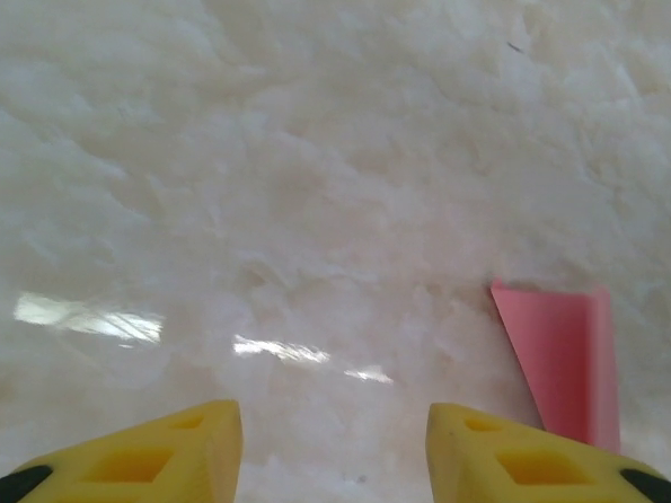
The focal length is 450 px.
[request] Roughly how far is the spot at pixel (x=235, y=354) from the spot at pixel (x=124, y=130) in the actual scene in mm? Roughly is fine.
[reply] 116 mm.
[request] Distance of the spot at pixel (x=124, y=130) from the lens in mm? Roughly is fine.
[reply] 206 mm.
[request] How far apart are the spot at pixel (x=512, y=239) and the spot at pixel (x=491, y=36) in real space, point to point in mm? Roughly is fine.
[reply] 128 mm.
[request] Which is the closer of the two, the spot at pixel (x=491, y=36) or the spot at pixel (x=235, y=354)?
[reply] The spot at pixel (x=235, y=354).
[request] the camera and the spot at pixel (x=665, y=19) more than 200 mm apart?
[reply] Yes.
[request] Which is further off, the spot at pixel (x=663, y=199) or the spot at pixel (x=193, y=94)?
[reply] The spot at pixel (x=663, y=199).
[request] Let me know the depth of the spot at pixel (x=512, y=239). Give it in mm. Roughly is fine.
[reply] 257 mm.
